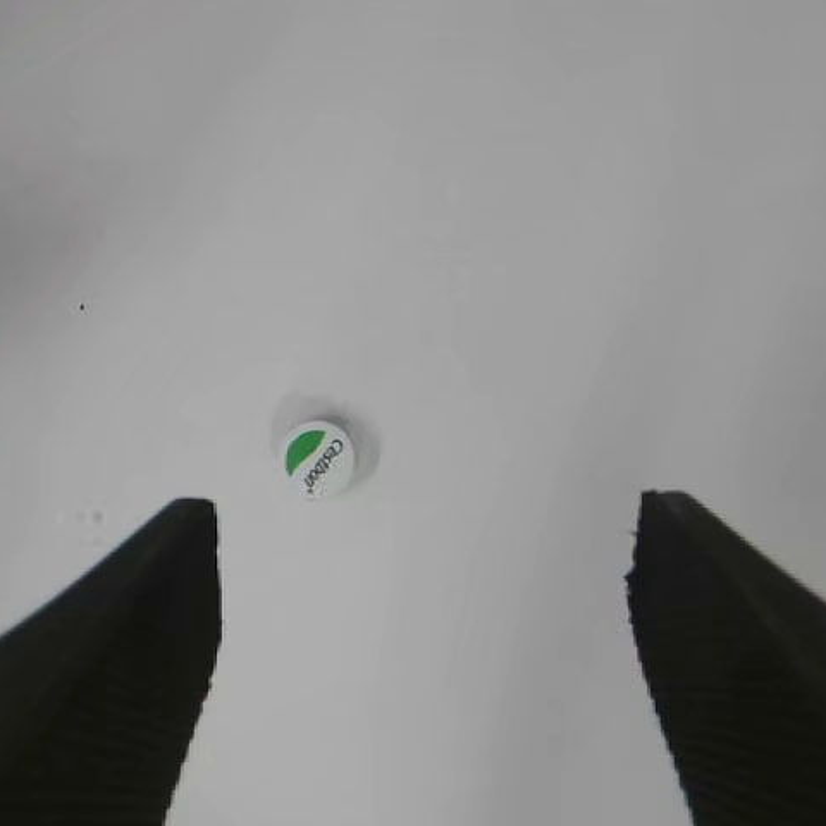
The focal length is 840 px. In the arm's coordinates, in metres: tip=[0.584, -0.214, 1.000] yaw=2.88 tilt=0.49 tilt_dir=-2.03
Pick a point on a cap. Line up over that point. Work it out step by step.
Cap: pixel (319, 460)
Where the gripper would land: (365, 475)
Error right in the picture ≈ -0.018 m
Error up in the picture ≈ 0.006 m
Picture right, in the arm's axes = (cos(yaw), sin(yaw)) = (cos(2.88), sin(2.88)) = (-0.966, 0.259)
Picture up, in the arm's axes = (-sin(yaw), cos(yaw)) = (-0.259, -0.966)
Move = error right × picture right + error up × picture up = -0.018 × (-0.966, 0.259) + 0.006 × (-0.259, -0.966) = (0.016, -0.010) m
Target = tip + move = (0.584, -0.214) + (0.016, -0.010) = (0.600, -0.224) m
Distance to move = √(0.016² + (-0.010)²) = 0.019 m
Lined up to begin with (within 0.02 m)? 0.019 < 0.02, so yes
